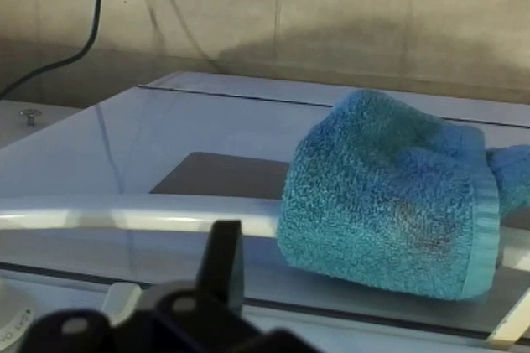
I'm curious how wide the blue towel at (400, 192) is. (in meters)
Around 0.118 meters across.
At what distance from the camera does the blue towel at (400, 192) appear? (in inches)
Estimated at 13.0 inches.
